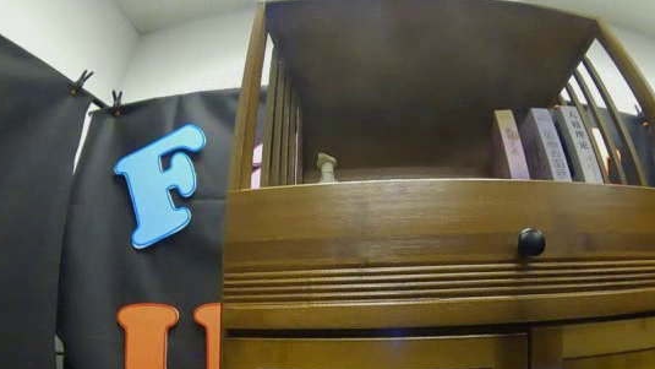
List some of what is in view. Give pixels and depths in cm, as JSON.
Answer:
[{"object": "wooden shoe cabinet", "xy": [470, 313], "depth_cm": 29.1}, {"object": "round dark knob", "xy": [531, 240], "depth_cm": 30.8}]

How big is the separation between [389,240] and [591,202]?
217 millimetres

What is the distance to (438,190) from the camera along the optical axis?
356 mm

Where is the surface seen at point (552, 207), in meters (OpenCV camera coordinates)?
(0.216, 0.012, 0.335)

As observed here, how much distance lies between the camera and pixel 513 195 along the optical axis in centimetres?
34.5

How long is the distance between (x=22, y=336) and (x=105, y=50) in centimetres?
166.4

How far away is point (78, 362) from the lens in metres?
0.668

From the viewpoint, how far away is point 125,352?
0.690 meters

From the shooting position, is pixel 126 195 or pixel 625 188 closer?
pixel 625 188

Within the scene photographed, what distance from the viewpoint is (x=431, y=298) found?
0.303 metres

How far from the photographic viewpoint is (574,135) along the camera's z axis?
2.044ft

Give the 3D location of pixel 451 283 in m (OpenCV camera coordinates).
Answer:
(0.105, 0.090, 0.306)

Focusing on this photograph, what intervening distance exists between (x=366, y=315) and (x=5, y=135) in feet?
3.140

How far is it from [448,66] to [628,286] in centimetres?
57.7

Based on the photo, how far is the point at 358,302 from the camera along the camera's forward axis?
305 mm

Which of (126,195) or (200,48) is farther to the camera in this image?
(200,48)

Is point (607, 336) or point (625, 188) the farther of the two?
point (625, 188)

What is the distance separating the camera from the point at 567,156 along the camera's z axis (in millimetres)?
628
